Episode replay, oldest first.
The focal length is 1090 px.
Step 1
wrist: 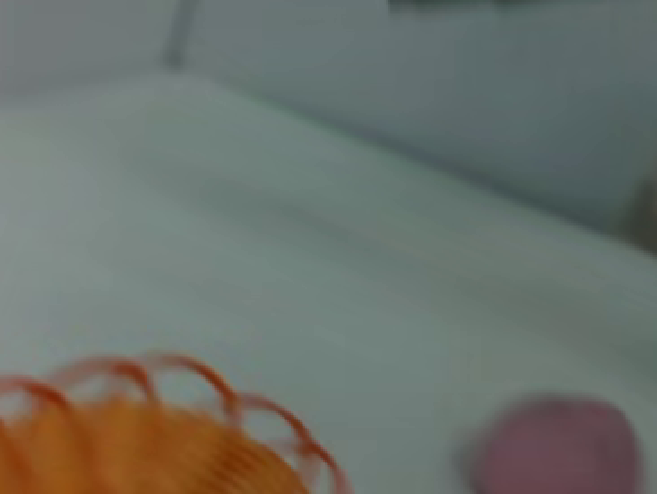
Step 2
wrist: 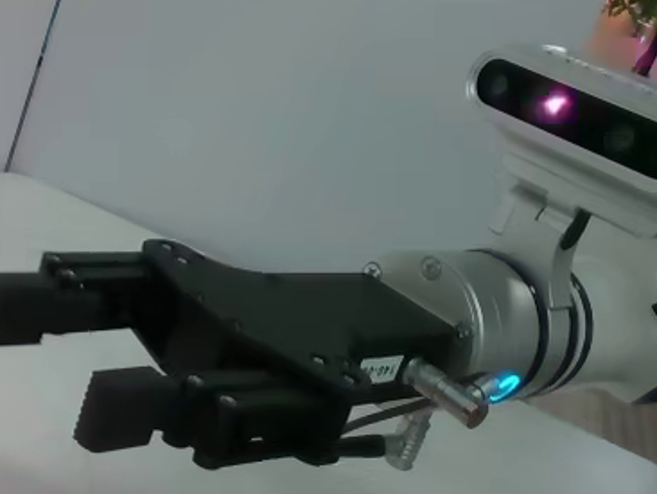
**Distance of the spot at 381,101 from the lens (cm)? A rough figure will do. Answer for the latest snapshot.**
roughly 85cm

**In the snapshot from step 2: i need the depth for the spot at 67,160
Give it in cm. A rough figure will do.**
roughly 90cm

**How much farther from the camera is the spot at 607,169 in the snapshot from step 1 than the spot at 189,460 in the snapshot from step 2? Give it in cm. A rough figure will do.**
30cm

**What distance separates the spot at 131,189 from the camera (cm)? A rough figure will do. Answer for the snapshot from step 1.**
roughly 64cm

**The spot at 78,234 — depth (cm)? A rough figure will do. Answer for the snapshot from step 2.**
roughly 81cm

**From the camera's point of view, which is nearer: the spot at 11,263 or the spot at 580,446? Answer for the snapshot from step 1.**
the spot at 580,446

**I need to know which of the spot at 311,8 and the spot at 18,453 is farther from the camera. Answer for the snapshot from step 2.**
the spot at 311,8

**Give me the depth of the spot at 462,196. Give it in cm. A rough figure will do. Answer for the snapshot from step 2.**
roughly 85cm

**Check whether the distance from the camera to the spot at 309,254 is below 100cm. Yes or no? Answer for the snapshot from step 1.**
yes

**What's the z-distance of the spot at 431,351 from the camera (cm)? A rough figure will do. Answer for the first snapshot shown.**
roughly 56cm

